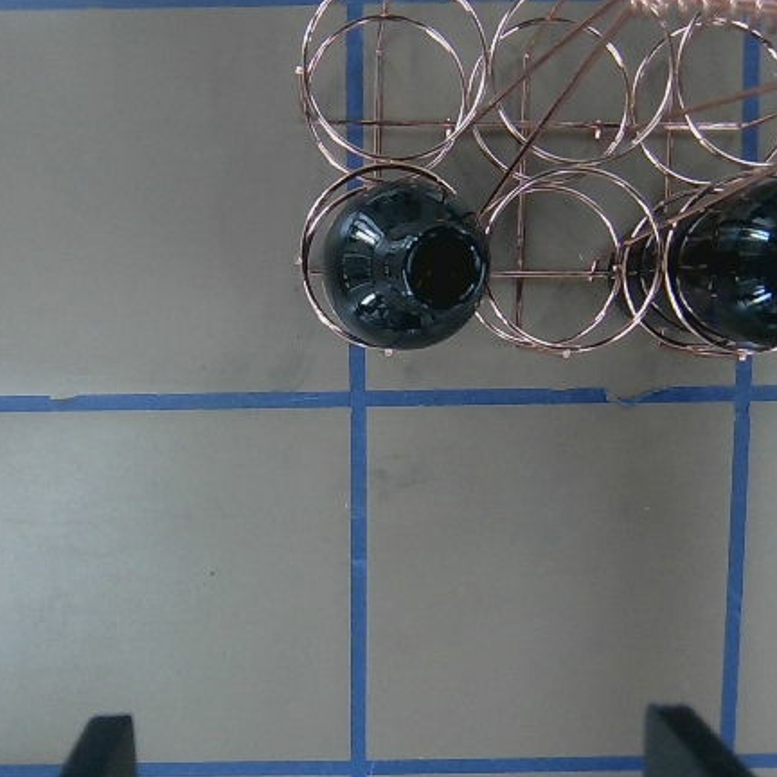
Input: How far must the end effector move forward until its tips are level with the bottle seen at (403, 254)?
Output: 4.0 inches
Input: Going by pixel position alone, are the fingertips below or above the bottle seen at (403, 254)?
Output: Below
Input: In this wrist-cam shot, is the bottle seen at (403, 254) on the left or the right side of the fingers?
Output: Right
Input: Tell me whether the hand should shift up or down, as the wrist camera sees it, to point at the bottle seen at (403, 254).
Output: Up
